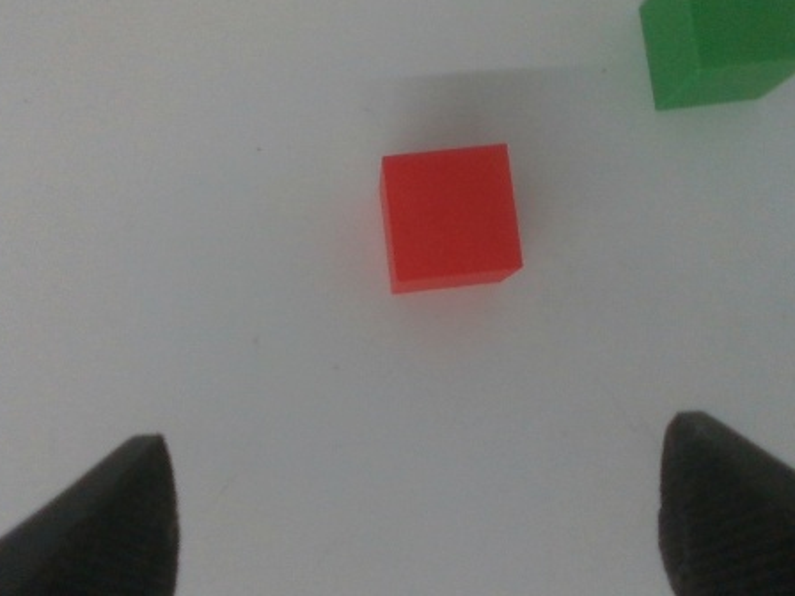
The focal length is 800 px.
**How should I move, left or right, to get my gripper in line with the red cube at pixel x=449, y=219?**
right

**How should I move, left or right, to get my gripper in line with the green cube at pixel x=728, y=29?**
right

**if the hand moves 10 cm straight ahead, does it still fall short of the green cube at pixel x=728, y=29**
Yes

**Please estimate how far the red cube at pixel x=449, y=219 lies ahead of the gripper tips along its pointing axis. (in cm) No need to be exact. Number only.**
19

